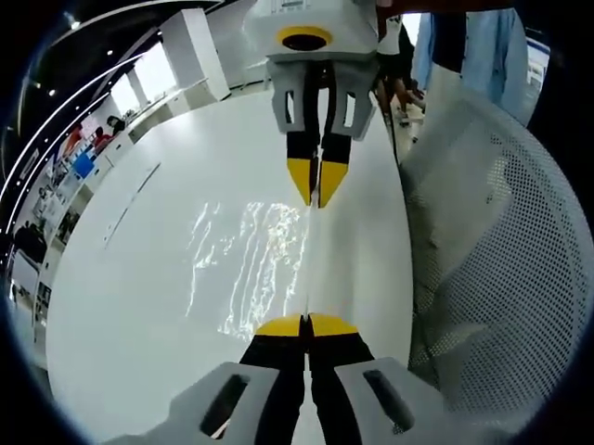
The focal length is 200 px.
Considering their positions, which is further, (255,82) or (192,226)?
(255,82)

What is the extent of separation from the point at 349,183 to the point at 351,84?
15.5 centimetres

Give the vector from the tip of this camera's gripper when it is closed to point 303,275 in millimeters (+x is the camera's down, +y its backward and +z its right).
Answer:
(4, -68, 4)

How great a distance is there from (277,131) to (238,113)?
240mm

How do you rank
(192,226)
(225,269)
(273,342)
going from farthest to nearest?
(192,226), (225,269), (273,342)

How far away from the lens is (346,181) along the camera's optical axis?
0.857 ft

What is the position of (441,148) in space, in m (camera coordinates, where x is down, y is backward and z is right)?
(-0.092, -0.188, 0.177)

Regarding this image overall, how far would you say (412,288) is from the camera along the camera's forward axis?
162 mm

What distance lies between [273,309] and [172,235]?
0.668 feet

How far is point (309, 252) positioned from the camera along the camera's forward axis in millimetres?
206

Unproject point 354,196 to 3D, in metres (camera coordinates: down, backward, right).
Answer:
(-0.033, -0.243, 0.068)

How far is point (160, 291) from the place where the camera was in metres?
0.201

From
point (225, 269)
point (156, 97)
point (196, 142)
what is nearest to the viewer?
point (225, 269)

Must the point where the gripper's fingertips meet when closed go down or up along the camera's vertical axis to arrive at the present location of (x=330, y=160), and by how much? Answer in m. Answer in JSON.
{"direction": "up", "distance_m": 0.101}

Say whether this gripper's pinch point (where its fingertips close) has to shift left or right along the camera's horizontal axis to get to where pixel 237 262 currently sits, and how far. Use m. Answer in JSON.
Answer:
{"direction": "left", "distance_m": 0.071}

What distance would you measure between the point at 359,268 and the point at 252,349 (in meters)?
0.139

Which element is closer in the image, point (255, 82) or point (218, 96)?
point (218, 96)

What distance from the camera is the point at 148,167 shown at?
451 mm

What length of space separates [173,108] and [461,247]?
11.536 ft

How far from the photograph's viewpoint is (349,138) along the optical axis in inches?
5.55

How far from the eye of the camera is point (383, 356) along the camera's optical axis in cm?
13.0

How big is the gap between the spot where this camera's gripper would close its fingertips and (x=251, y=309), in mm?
81

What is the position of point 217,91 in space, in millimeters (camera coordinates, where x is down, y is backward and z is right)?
(-2808, -3237, -1799)

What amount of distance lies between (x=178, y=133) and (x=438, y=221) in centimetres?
78.8

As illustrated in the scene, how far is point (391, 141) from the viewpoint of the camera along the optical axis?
12.27 inches

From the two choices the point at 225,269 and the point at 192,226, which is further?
the point at 192,226

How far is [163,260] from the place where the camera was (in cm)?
23.2
